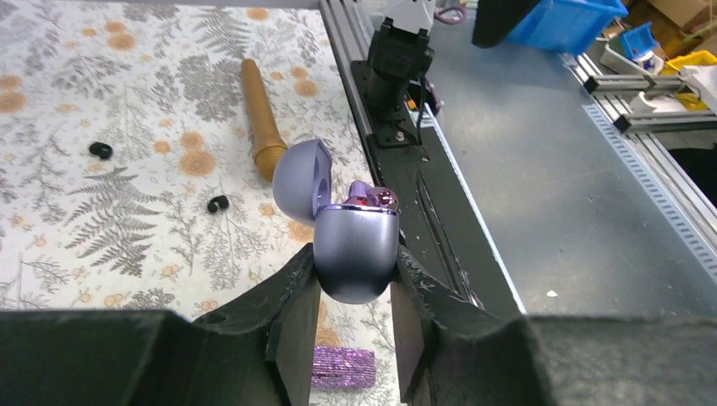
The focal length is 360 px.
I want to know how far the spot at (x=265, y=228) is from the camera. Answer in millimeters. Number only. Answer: 456
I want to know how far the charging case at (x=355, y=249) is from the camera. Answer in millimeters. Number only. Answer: 105
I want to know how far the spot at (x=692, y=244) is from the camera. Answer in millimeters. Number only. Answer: 577
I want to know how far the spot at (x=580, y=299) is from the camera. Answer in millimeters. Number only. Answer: 483
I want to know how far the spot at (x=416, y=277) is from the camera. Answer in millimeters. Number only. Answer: 106
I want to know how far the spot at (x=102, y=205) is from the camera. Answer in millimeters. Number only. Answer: 432
